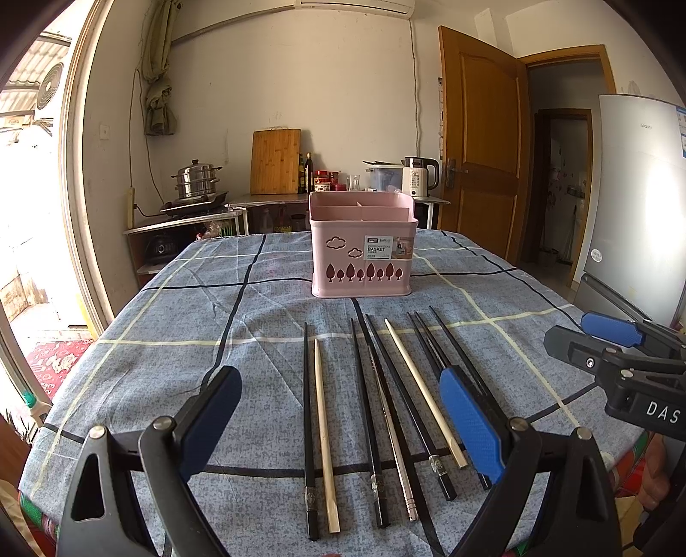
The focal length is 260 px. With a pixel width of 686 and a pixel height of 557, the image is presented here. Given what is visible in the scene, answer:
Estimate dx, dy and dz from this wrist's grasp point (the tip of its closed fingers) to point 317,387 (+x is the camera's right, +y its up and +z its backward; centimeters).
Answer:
(-1.8, -4.6, -8.9)

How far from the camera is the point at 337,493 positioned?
0.443 feet

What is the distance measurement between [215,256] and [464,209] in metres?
1.511

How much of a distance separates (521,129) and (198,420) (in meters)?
2.154

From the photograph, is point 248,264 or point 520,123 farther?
point 520,123

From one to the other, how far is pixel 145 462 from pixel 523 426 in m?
0.111

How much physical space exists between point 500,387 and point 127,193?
1.693 m

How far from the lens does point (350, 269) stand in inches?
14.40

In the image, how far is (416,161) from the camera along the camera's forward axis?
1250 millimetres

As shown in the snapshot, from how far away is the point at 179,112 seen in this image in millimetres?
1221

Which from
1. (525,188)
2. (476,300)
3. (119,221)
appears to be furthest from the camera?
(525,188)

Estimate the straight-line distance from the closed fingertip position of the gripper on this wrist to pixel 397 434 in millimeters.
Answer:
97

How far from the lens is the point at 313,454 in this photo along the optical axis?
162mm

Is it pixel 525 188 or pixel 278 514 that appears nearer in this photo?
pixel 278 514

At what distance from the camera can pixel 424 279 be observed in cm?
43.2

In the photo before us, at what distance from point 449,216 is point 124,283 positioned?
6.466 ft

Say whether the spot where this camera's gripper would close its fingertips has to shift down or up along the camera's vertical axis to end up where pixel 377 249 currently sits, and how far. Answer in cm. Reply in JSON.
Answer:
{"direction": "up", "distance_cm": 9.7}

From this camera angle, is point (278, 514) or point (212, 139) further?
point (212, 139)

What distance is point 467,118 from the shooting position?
121.3cm

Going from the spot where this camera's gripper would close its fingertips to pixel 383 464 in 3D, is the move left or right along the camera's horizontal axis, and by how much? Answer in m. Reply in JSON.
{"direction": "right", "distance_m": 0.031}

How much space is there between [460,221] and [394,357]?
61.16 inches

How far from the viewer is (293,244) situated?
1.945 feet

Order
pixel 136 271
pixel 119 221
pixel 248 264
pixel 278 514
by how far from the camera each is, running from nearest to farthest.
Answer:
pixel 278 514
pixel 248 264
pixel 119 221
pixel 136 271

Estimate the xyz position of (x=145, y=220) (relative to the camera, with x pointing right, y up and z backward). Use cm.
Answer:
(-117.8, 45.6, -124.0)

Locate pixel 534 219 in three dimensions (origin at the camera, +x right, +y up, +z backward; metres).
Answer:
(2.400, 0.929, -2.482)

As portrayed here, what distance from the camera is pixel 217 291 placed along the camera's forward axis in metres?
0.386

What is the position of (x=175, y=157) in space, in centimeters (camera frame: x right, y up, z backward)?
(-111.2, 93.3, -136.5)
